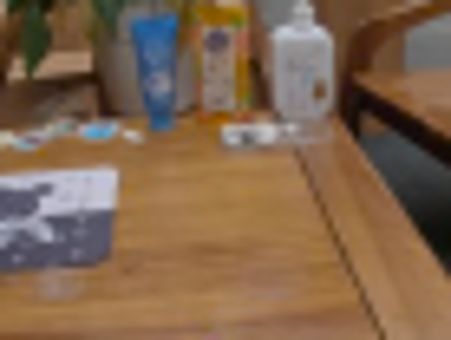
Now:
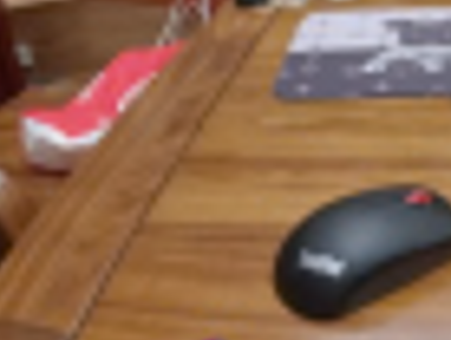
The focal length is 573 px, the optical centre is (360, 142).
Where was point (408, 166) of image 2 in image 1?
out of view
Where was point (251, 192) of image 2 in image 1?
out of view
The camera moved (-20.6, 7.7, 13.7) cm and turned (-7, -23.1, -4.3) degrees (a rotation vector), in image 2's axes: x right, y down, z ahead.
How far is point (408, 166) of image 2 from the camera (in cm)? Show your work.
Same point in image 1: out of view, so can't triangulate
Depth by eye ≈ 35.7 cm
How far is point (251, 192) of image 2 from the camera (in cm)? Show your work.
Same point in image 1: out of view, so can't triangulate
Depth by eye ≈ 34.4 cm
